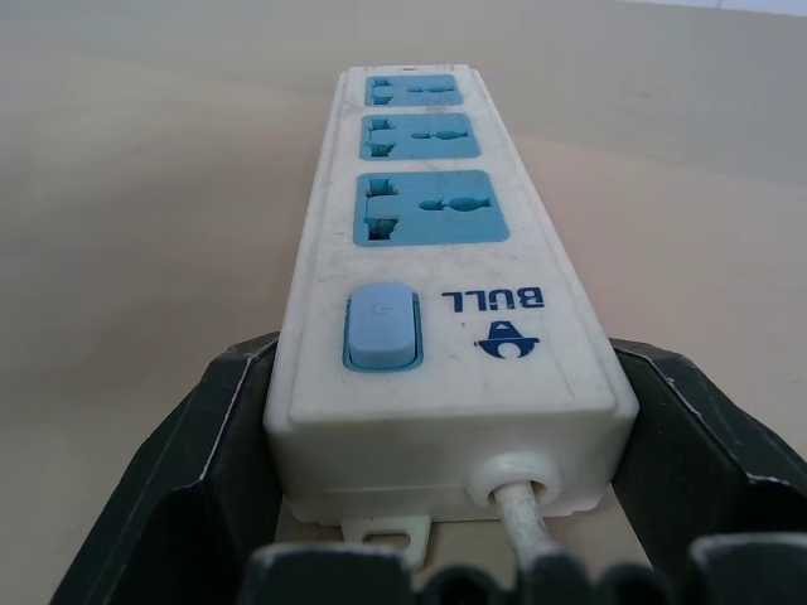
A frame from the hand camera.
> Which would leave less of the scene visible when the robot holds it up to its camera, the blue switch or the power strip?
the power strip
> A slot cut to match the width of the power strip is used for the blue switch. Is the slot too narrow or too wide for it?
too wide
